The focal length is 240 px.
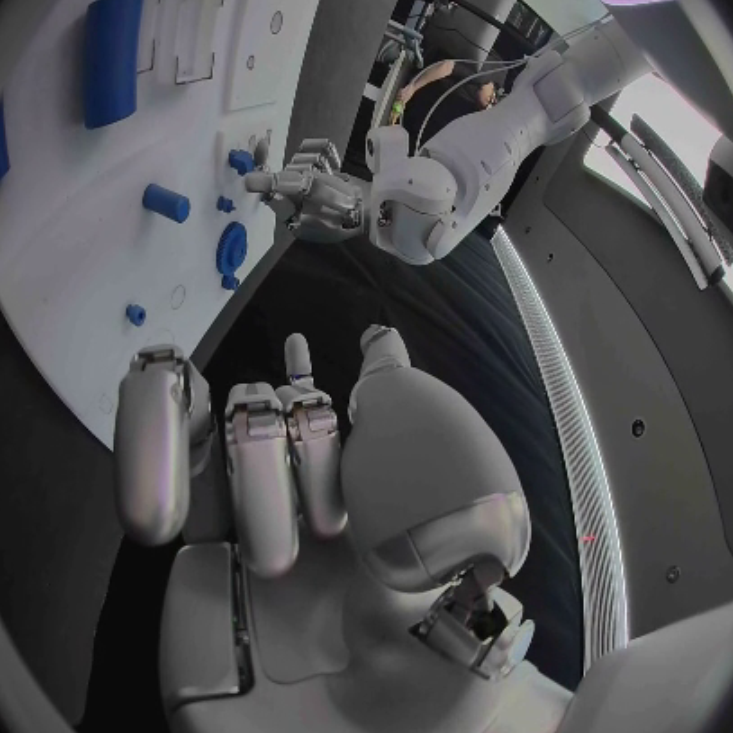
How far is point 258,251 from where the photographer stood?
0.366 m

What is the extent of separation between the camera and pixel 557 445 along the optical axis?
114.5 cm

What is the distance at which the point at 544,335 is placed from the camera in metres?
1.561

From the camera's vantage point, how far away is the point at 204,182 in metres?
0.176

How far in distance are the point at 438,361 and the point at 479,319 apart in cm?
61.4

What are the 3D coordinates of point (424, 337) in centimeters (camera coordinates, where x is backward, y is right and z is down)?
(-104.8, 25.3, -10.1)

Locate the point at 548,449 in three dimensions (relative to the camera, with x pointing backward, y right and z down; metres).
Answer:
(-1.081, 0.990, 0.367)

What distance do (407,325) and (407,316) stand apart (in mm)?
51

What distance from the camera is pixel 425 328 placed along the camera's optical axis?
42.85 inches

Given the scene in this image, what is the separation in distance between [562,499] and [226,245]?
1.508m

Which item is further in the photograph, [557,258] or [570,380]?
[557,258]

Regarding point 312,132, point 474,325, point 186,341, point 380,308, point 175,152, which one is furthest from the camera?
point 474,325

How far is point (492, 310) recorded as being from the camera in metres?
1.604

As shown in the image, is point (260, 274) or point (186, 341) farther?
point (260, 274)

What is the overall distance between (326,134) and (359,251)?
0.756m

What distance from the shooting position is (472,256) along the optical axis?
2084mm

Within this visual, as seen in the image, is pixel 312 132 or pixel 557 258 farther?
pixel 557 258

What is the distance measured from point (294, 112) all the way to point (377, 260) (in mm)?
959

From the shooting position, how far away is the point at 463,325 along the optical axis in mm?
1280

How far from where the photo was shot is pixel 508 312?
1.779 m

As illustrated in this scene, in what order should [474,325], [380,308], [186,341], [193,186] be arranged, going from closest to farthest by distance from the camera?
[193,186], [186,341], [380,308], [474,325]

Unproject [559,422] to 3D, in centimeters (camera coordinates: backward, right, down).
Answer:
(-119.8, 117.6, 28.0)

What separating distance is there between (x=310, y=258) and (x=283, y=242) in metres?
0.539
